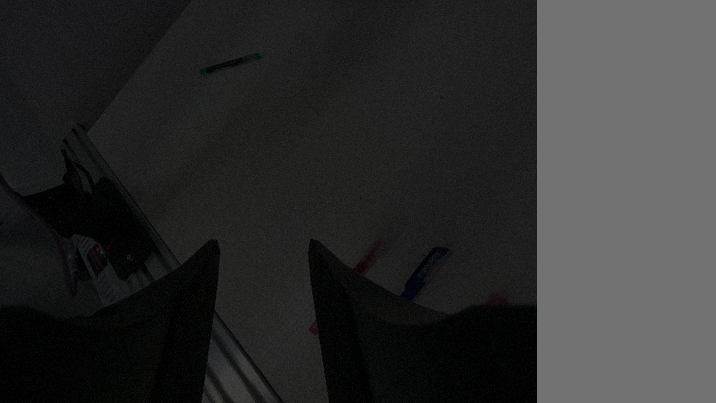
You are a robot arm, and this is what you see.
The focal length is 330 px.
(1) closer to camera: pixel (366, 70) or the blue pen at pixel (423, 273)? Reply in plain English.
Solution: That's the blue pen at pixel (423, 273).
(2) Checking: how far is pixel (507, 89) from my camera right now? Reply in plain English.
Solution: 0.32 m from the camera.
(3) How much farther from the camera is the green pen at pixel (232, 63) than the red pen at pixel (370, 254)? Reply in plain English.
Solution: The gap is 0.20 m.
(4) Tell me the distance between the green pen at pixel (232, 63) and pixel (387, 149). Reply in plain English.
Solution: About 0.29 m apart.
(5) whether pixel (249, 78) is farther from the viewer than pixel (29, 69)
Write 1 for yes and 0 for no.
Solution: 0
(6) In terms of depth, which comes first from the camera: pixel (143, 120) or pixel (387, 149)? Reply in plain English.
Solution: Pretty sure it's pixel (387, 149).
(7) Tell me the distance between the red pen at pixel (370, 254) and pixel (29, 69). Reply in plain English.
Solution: Around 0.67 m, point to point.
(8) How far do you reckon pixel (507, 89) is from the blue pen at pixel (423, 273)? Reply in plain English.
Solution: approx 0.20 m
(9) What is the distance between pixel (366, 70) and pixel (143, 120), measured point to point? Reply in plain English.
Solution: Estimated: 0.39 m.
